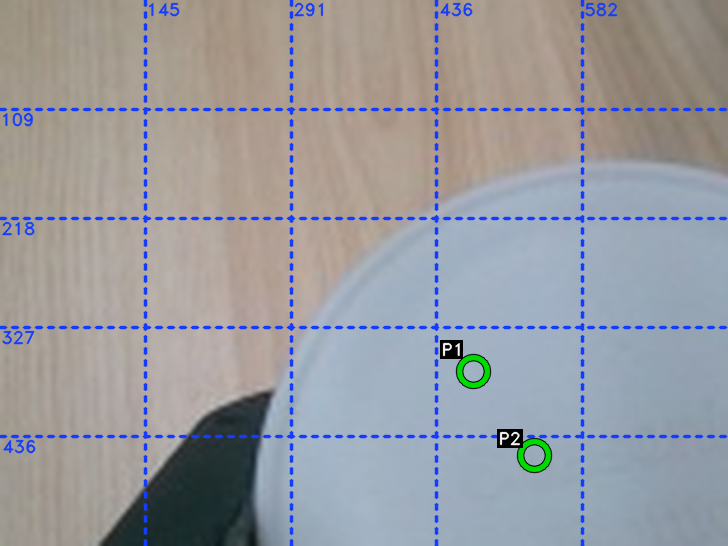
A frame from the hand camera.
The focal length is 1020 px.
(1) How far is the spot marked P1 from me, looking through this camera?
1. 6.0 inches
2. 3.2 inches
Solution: 2. 3.2 inches
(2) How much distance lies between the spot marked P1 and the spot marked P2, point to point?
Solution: 0.3 inches
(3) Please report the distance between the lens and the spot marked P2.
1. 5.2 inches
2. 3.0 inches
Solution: 2. 3.0 inches
